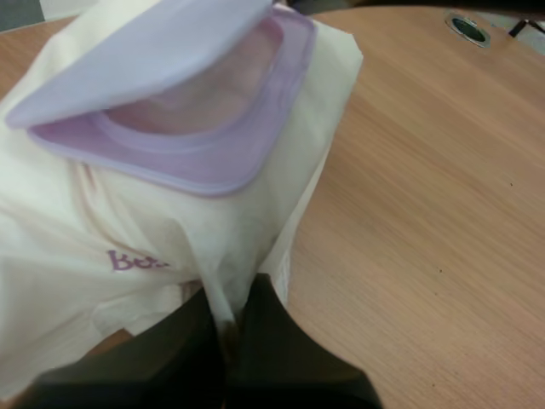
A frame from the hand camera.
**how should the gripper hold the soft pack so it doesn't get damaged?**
Use a gentle but secure pinch on the wrapper, keep clear of the hinged lid, and move slowly since the pack can sag.

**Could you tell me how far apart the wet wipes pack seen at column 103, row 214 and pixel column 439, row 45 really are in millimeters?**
Just about 433 millimeters.

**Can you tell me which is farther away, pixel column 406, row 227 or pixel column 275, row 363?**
Pixel column 406, row 227 is further away.

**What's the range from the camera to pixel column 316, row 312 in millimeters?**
166 millimeters or so.

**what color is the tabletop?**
Light wood brown

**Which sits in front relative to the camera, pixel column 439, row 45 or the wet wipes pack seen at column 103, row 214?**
The wet wipes pack seen at column 103, row 214, by the look of it.

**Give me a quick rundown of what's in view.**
A soft white pack with a purple plastic flip-top is on the left, with its lid partly open. Dark gripper fingers at the bottom are pinching the pack's wrapper, on or just above a wood-grain table. The right side of the table is mostly clear, with a round metal-rimmed fitting near the top right.

